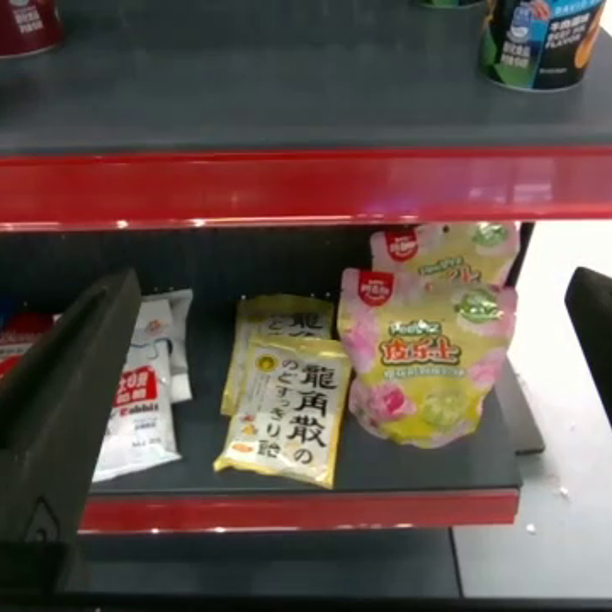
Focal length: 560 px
**Ignoring the half of the frame that the green-pink pouch seen at (434, 340) is in, which half remains to look at, left or right?
[a] left [b] right**
[a] left

**If you slide a sheet of paper down over the printed photo from its top edge, which of the yellow packet seen at (288, 408) or the patterned can seen at (539, 39) gets hidden first?
[a] the yellow packet [b] the patterned can**
[b] the patterned can

**To slide the yellow packet seen at (288, 408) until it touches the green-pink pouch seen at (434, 340), which way, right or left, must the yellow packet seen at (288, 408) be pushed as seen in the image?
[a] right [b] left**
[a] right

**If I crop a thin strip at a time from the left side, which of the yellow packet seen at (288, 408) or the patterned can seen at (539, 39) stays in the picture longer?
[a] the yellow packet [b] the patterned can**
[b] the patterned can

**Would it be accurate to say the green-pink pouch seen at (434, 340) is farther from the camera than the patterned can seen at (539, 39)?
[a] yes [b] no**
[a] yes

